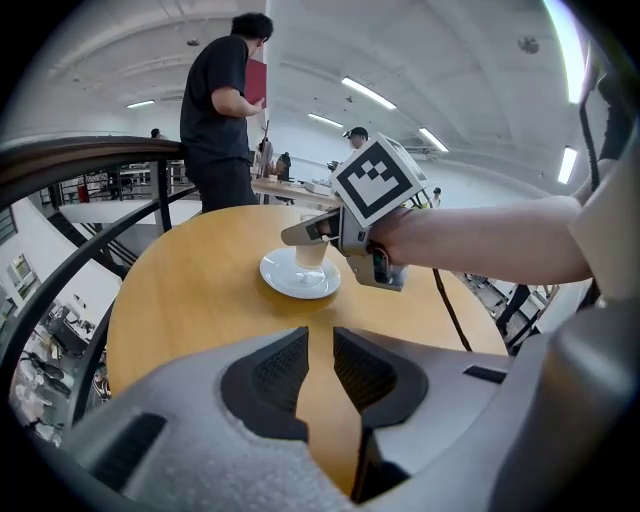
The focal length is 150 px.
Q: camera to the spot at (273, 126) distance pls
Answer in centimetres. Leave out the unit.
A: 431.8
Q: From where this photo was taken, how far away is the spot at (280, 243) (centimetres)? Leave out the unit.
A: 36.6
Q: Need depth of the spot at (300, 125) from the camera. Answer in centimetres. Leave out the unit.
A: 450.4
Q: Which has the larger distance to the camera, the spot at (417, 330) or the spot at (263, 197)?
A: spot at (263, 197)
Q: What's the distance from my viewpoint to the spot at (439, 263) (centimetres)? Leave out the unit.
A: 14.4
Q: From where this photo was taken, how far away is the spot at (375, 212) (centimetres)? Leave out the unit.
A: 13.1
